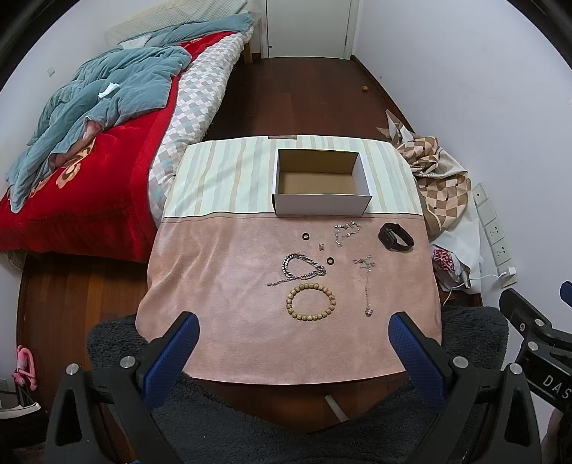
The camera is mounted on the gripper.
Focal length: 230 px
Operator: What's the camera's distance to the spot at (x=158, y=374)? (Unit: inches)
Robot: approximately 2.5 in
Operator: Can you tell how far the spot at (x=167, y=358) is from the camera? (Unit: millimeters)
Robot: approximately 73 mm
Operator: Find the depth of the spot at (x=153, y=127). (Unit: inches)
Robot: approximately 21.6 in
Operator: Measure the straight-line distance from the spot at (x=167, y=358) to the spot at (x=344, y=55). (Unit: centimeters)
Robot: approximately 275.3 cm
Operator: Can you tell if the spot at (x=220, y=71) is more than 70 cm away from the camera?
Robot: yes
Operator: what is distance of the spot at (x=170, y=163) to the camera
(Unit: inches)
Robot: approximately 20.8 in
